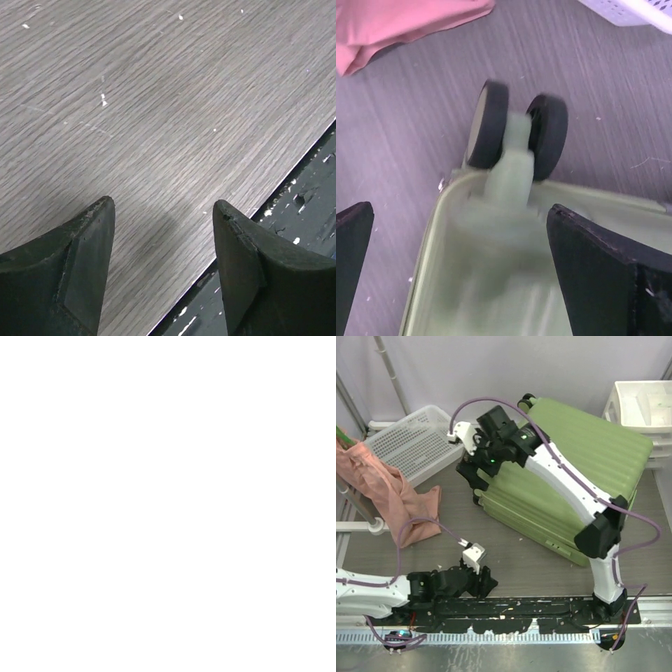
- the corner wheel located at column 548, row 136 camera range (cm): 16.8
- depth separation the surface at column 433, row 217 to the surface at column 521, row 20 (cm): 14.7
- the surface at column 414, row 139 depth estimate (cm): 36.8
